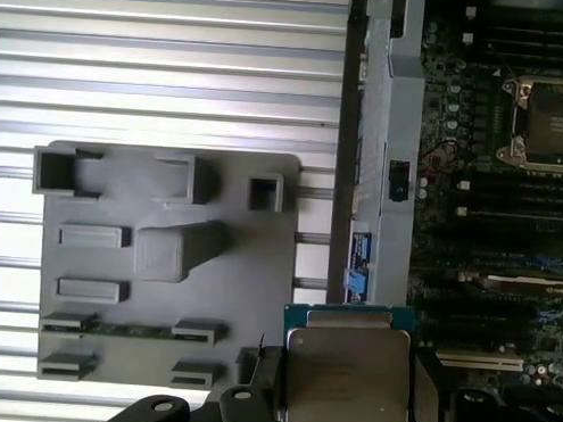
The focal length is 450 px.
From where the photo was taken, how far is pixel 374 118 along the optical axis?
26.2 cm

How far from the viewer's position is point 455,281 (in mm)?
361

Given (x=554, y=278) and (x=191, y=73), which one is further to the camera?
(x=191, y=73)

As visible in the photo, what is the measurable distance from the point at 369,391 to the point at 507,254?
25.9cm

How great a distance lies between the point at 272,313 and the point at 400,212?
206mm

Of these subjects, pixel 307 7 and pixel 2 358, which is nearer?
pixel 307 7

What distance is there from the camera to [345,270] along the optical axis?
1.215 feet

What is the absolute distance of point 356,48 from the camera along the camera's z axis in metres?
0.365

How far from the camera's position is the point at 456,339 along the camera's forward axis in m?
0.360

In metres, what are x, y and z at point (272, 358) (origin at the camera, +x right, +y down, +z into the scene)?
(-0.003, 0.048, 0.144)

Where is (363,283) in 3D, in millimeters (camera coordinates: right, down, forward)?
(45, 40, 242)

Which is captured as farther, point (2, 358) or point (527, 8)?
point (2, 358)

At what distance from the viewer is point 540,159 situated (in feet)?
1.160

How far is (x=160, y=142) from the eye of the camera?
399 mm

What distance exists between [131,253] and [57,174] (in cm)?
8.7

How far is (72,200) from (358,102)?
0.841 feet

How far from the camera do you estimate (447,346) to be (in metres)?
0.359

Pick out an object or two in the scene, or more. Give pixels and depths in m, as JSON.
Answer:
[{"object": "cpu", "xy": [346, 378], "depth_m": 0.153}]
